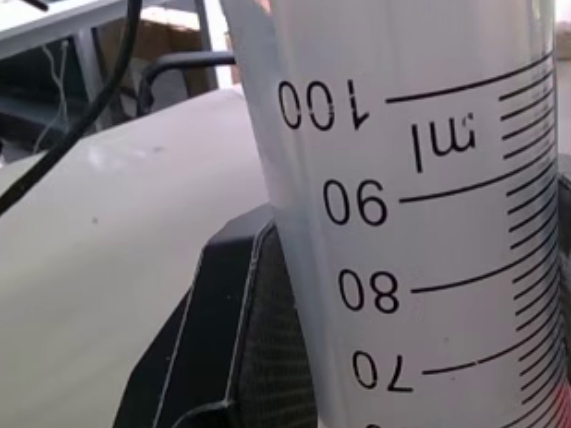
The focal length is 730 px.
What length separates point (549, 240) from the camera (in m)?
0.08

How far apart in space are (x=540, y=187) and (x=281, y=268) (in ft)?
0.10

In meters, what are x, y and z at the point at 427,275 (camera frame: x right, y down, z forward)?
(0.015, 0.006, 0.076)

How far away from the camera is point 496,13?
68 millimetres

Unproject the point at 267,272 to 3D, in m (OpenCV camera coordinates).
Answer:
(-0.002, 0.006, 0.080)

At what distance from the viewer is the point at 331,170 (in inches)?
2.88

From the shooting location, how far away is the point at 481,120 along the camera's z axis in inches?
2.75

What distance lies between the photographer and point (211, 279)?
0.255 feet

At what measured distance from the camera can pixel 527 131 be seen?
0.239 ft

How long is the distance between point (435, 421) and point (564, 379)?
0.02 metres

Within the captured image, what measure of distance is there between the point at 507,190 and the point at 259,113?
0.03m

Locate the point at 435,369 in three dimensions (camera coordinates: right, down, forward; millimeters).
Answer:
(17, 17, 81)

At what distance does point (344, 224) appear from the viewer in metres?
0.07

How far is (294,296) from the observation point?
0.09 metres

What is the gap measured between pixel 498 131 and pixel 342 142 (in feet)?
0.05

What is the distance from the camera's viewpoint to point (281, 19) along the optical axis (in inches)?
2.73

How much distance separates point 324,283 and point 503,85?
0.093 ft
